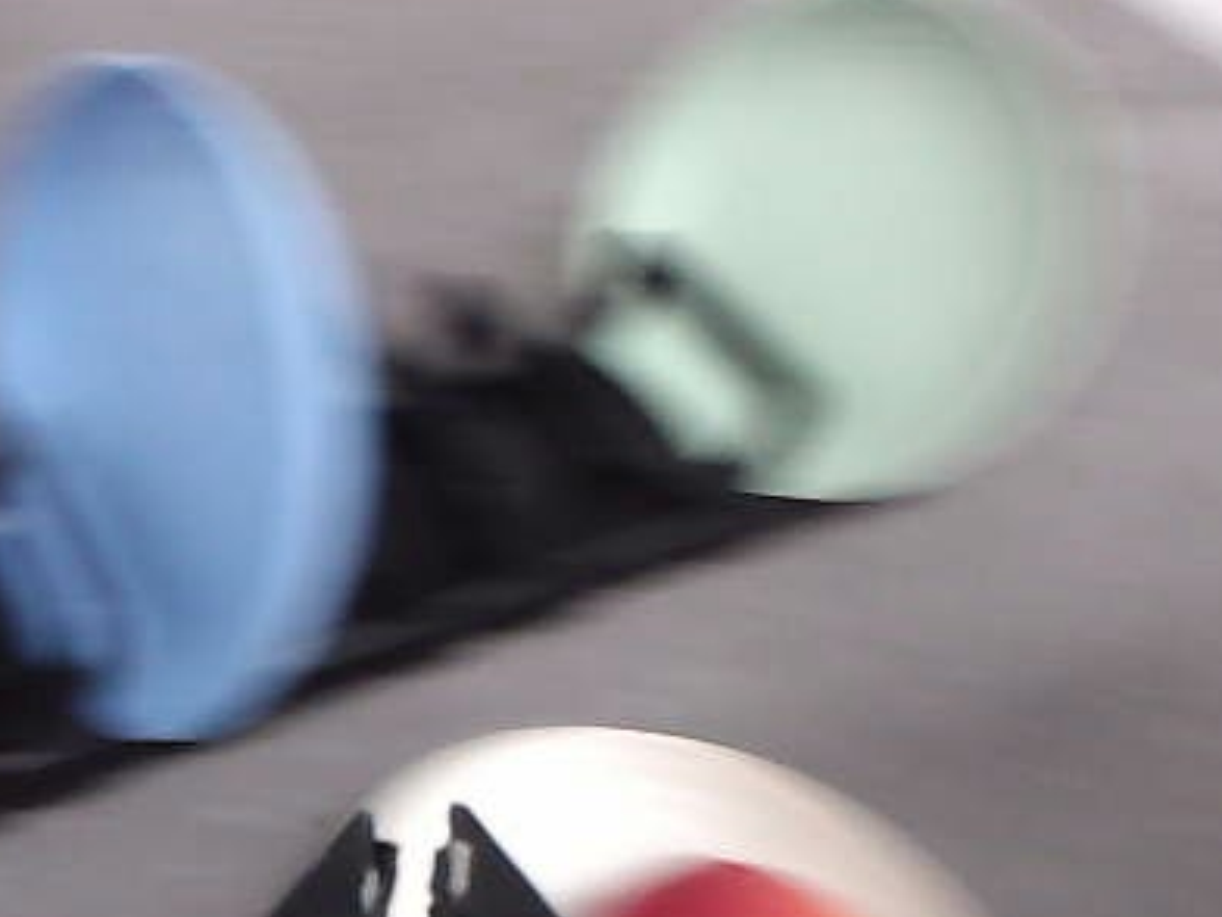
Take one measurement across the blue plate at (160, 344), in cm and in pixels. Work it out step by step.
Real size: about 19.3 cm
Opposite edges: (163, 60), (163, 737)
Size in pixels = 737 - 60 = 677 px
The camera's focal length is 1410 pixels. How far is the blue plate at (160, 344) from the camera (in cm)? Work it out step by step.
Distance = focal length * real size / size in pixels = 1410 * 19.3 / 677 = 40.2 cm
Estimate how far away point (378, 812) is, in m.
0.457
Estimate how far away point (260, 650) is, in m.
0.377
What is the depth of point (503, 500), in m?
0.534
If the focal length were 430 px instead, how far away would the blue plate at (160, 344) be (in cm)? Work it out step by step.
Distance = focal length * real size / size in pixels = 430 * 19.3 / 677 = 12.3 cm
